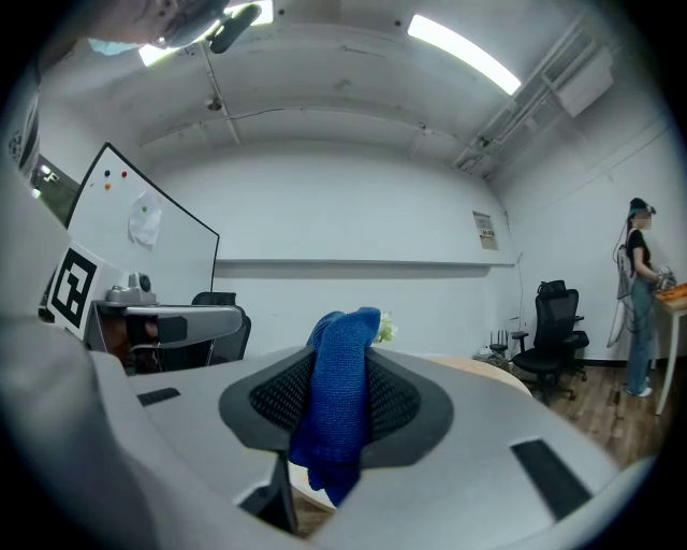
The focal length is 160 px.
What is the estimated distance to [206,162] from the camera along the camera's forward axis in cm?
146.2

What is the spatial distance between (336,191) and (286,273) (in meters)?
0.958

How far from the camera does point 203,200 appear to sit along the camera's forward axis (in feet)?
4.508

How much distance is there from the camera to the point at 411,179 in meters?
1.715

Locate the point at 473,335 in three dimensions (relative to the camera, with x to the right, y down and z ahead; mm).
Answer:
(1591, 769, 1576)

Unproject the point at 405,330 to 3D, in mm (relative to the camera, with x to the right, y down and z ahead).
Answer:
(628, 581, 1512)

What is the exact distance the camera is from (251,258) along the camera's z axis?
4.373 feet

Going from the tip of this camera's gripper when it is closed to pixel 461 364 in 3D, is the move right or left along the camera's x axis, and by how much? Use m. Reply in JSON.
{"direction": "right", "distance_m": 0.590}

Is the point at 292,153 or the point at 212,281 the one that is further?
the point at 292,153

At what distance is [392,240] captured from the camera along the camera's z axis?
151.9 cm

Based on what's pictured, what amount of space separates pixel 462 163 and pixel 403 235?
5.667ft

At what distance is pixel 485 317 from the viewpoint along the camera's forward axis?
1.639m

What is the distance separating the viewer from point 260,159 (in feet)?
5.048

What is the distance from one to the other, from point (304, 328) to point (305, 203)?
1178mm

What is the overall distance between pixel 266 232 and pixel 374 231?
100.5 cm

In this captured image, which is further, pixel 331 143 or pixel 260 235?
pixel 331 143

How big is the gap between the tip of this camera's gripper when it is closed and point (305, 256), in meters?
1.334

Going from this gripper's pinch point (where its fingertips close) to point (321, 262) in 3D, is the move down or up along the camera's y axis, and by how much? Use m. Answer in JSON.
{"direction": "up", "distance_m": 0.143}

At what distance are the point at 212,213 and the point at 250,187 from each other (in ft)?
1.595

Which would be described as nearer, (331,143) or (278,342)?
(278,342)

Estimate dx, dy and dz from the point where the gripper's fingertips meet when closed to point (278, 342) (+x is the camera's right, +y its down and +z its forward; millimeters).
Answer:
(-573, 585, 1253)

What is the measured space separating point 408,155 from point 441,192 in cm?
67.3

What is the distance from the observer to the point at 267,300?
4.706 ft

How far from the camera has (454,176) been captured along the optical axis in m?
1.853

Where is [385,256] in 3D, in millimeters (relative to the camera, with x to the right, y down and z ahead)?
(405, -148, 1478)
